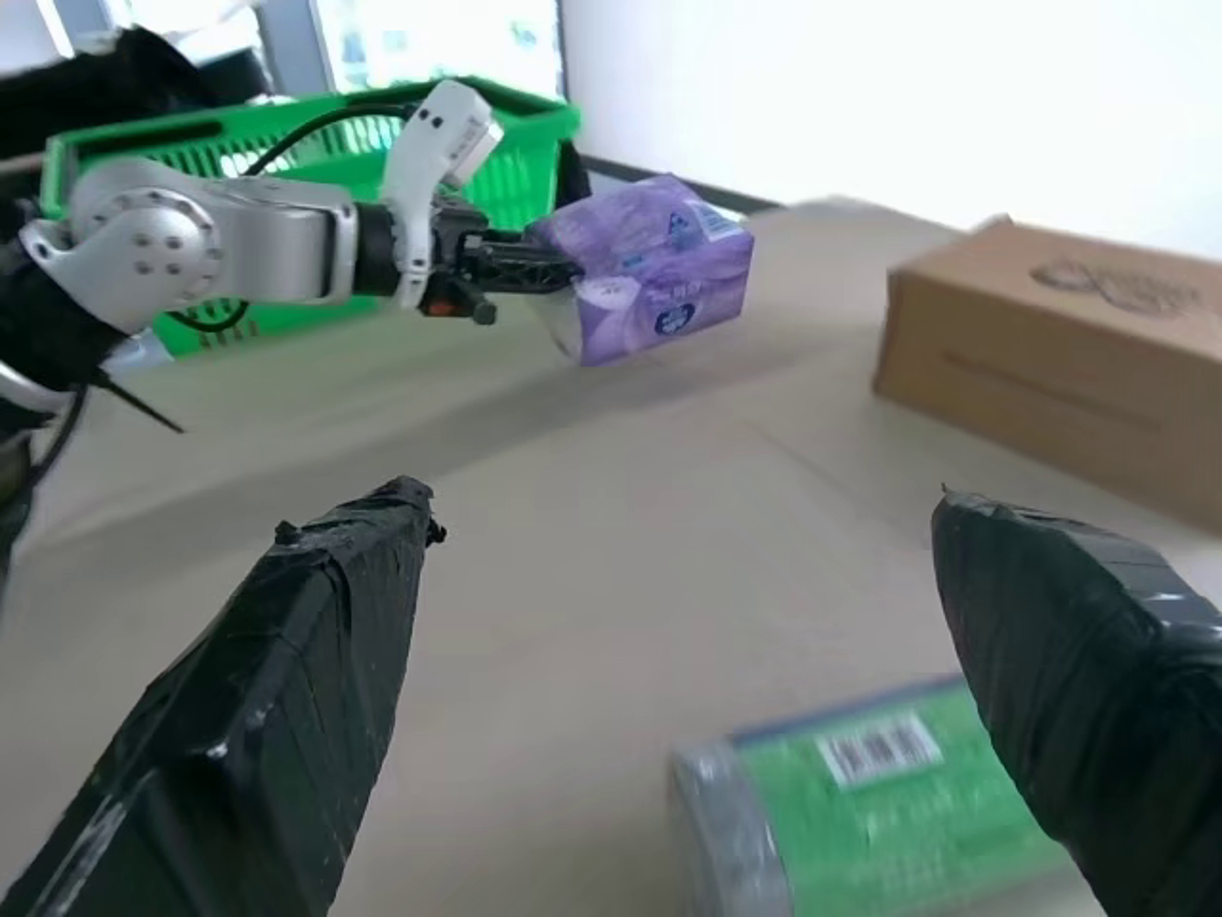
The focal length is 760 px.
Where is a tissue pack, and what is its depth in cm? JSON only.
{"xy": [663, 258], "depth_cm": 43.8}
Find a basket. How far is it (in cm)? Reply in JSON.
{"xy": [210, 144], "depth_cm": 69.1}
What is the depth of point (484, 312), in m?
0.424
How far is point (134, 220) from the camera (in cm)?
30.2
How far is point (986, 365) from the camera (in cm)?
39.6
